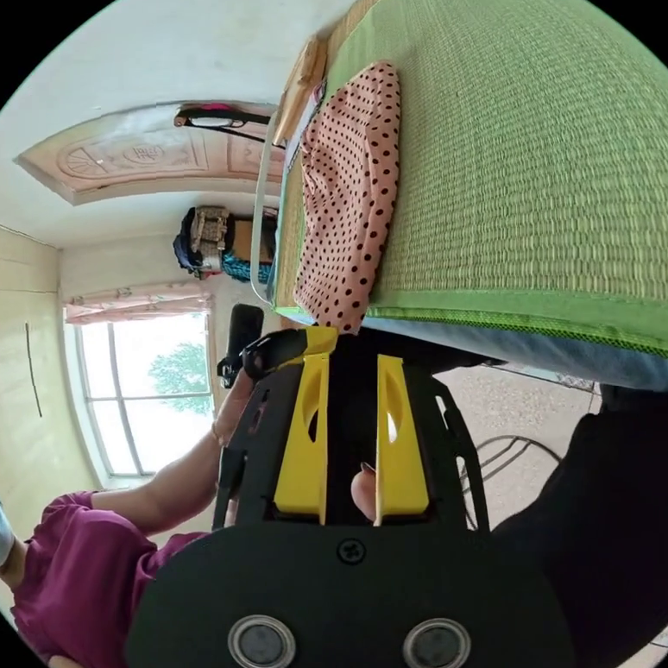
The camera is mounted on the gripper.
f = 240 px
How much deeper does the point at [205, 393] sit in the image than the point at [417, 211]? 2789 millimetres.
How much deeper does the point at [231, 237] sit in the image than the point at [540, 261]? 2042 millimetres.
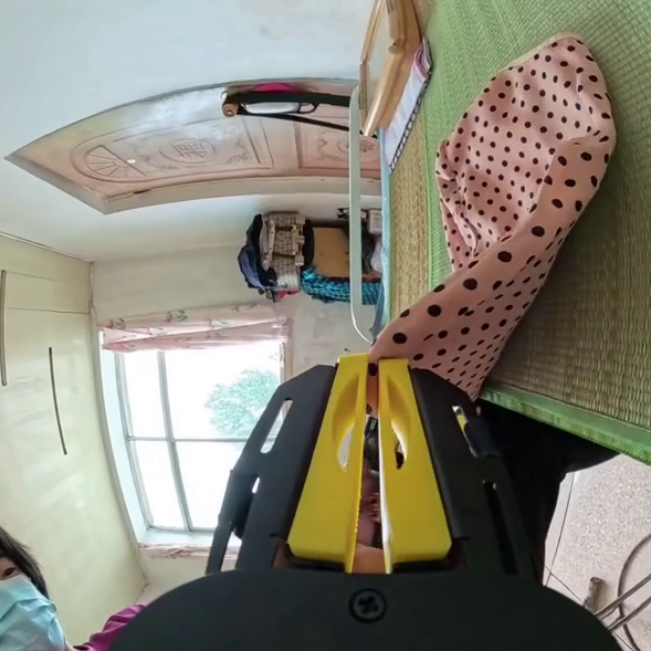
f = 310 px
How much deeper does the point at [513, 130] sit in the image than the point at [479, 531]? 190 millimetres.
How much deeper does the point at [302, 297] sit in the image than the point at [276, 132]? 1601 millimetres.
